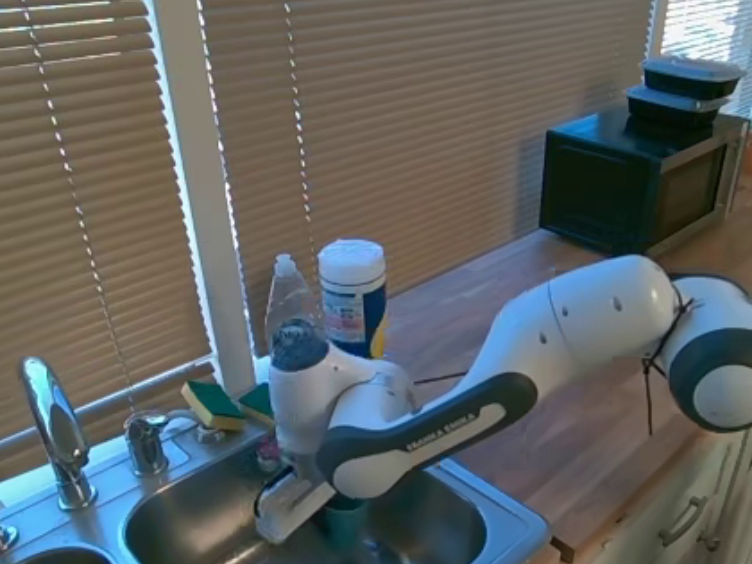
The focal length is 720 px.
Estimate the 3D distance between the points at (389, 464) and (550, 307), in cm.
23.8
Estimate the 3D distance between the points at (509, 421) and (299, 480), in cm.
31.3
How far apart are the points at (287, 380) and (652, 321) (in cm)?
40.4
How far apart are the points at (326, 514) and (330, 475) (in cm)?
25.5
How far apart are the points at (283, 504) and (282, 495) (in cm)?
1.5
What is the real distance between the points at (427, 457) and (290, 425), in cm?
18.6
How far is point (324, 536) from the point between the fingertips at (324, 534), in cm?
1.9
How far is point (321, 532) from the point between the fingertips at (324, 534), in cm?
2.5
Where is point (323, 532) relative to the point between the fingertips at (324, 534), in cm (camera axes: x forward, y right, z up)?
-2.6, 0.1, 1.0
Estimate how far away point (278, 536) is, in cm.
92.8
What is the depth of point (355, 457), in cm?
77.1
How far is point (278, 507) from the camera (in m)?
0.903
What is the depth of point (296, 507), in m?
0.936
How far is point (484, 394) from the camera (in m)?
0.734
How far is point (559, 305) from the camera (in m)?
0.734
